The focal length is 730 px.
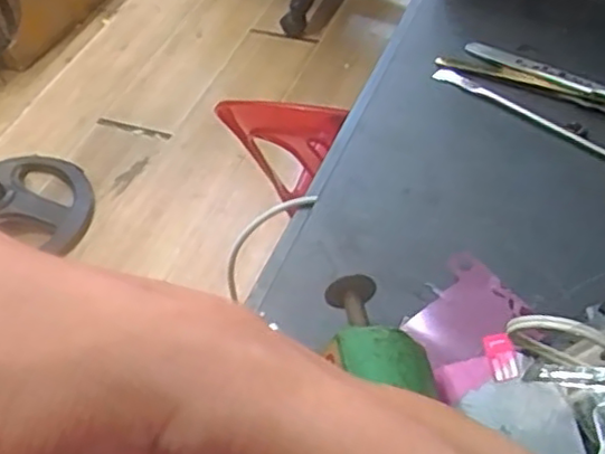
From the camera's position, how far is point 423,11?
44.9 centimetres

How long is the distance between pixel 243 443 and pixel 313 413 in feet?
0.04

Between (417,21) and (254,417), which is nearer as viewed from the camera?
(254,417)

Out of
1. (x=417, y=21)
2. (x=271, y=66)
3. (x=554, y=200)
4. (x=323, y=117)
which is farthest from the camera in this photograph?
(x=271, y=66)

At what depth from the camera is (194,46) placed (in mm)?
1818

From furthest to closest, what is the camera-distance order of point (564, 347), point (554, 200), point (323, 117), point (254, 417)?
point (323, 117) > point (554, 200) > point (564, 347) > point (254, 417)

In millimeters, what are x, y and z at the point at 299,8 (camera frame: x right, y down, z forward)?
(-7, -504, 1691)

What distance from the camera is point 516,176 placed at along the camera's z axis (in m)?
0.35

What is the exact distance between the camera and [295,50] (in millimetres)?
1721

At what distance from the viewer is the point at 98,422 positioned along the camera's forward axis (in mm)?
107

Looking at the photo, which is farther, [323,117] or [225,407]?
[323,117]

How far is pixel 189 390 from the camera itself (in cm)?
10.7

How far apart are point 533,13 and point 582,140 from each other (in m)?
0.11

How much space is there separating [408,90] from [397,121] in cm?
2.6

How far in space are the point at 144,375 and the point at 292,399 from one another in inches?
0.86

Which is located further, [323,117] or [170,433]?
[323,117]

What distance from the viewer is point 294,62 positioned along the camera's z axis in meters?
1.70

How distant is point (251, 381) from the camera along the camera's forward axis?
10.8 cm

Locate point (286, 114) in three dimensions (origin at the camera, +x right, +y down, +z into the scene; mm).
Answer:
(-15, -107, 698)

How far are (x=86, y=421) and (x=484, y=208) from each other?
26.8 cm

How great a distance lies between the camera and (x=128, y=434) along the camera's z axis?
10.7 cm

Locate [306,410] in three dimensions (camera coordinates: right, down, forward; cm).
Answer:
(0.1, 2.6, 10.5)

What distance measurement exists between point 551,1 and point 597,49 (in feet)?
0.19
